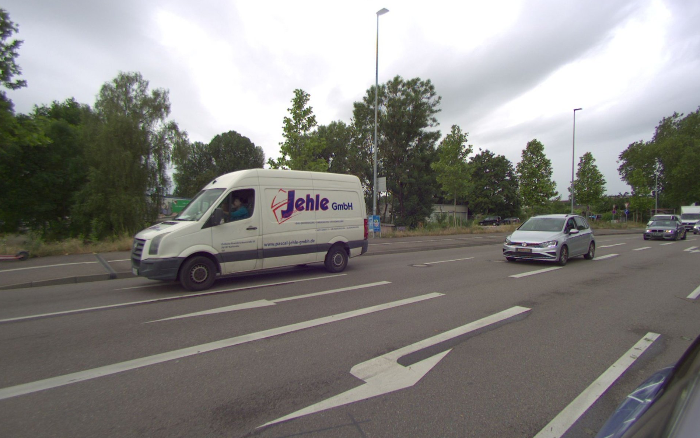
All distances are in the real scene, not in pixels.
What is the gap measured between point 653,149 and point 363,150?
162ft

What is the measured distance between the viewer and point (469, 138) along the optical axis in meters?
26.8

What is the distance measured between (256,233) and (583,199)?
4526cm

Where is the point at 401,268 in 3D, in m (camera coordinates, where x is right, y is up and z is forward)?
(1.43, -1.34, 10.21)

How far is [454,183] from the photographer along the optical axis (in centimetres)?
2684

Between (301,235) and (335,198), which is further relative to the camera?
(335,198)

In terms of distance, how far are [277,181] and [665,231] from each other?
2730 cm

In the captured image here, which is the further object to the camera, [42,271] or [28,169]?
[28,169]

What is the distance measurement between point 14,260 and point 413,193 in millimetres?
34874

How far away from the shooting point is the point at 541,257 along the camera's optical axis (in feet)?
36.3

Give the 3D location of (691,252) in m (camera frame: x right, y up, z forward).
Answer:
(13.71, -1.28, 14.89)

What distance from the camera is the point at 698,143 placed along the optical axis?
185 ft

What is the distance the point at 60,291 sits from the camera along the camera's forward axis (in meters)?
7.27

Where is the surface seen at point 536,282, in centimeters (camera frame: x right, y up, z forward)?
(411, -135, 810)

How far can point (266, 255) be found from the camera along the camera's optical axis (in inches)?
329

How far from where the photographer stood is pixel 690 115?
6067 cm

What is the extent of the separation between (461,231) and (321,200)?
60.7 feet

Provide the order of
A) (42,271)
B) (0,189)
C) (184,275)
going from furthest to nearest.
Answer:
(0,189)
(42,271)
(184,275)

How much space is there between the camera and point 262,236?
8320 millimetres

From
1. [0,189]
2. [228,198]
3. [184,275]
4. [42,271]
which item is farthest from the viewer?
[0,189]

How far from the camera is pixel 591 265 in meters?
11.0

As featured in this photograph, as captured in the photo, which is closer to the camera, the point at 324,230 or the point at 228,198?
the point at 228,198

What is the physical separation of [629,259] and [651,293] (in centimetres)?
671
